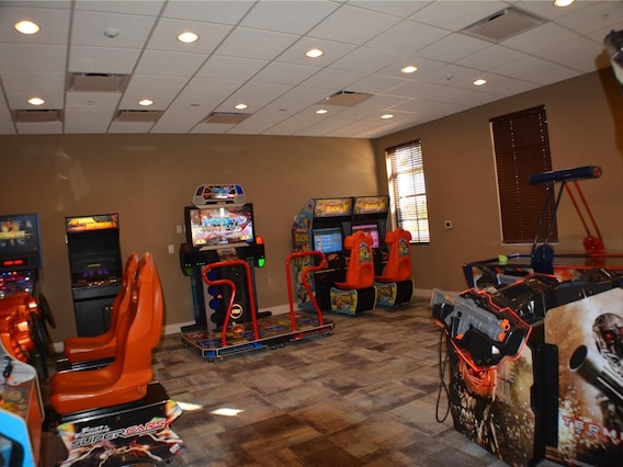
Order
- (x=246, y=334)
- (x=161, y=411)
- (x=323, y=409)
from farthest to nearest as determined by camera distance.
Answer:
(x=246, y=334) > (x=323, y=409) > (x=161, y=411)

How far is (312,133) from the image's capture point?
782 cm

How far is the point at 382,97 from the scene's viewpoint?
5.91m

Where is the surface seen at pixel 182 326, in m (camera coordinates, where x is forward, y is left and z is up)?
(6.85, 1.95, -1.40)

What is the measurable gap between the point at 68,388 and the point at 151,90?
3.16 metres

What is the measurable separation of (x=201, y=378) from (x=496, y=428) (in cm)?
291

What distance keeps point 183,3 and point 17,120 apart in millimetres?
3485

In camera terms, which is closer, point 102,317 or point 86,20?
point 86,20

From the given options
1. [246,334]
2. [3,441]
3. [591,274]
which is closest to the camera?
[3,441]

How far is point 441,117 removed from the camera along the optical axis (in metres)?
7.35

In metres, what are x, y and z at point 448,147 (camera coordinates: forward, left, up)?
(7.32, -2.22, 1.40)

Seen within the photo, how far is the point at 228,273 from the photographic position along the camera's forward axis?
6.33 metres

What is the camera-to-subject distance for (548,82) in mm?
5832

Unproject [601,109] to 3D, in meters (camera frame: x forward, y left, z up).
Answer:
(5.43, -3.51, 1.51)

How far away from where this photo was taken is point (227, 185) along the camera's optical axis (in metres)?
6.61

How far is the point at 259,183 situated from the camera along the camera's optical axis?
7.64 metres

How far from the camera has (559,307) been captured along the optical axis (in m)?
2.25

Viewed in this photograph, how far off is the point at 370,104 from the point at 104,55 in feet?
11.6

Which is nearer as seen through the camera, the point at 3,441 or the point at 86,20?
the point at 3,441

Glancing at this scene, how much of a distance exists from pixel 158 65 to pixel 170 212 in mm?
3119

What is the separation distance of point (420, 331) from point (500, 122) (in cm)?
338

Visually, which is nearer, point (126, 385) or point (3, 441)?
point (3, 441)

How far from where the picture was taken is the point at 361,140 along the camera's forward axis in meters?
8.70
